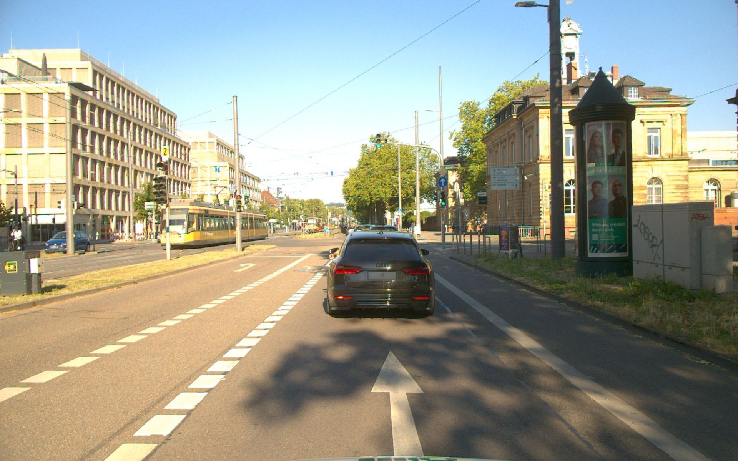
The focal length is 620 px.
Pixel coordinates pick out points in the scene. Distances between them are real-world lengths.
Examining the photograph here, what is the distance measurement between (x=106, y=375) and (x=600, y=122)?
13.8 m

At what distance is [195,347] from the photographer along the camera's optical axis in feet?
25.8

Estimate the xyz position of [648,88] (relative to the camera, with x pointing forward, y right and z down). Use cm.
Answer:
(5256, 2315, -1114)

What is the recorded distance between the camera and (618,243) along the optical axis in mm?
16189

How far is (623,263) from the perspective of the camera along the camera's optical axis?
16137 mm

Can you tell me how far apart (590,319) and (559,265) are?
9.01 m

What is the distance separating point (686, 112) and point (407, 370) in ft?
168

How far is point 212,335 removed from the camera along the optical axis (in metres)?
8.68

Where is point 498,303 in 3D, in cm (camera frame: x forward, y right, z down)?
(1212, 242, 143)

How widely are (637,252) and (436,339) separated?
7.84m

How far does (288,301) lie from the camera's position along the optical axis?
12514 mm

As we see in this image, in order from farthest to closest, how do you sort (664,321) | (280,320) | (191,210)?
(191,210)
(280,320)
(664,321)

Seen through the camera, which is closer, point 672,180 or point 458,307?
point 458,307

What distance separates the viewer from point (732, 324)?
27.3ft

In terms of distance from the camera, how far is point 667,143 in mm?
50365

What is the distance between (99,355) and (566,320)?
6.93m

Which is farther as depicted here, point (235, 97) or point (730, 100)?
point (235, 97)

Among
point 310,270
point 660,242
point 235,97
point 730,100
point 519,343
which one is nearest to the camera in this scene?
point 519,343

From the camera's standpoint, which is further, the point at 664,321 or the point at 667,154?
the point at 667,154

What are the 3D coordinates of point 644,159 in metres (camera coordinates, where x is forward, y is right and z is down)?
(50.11, 21.75, -5.19)

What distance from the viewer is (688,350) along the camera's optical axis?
765cm

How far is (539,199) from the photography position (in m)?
50.2

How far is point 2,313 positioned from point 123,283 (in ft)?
15.8
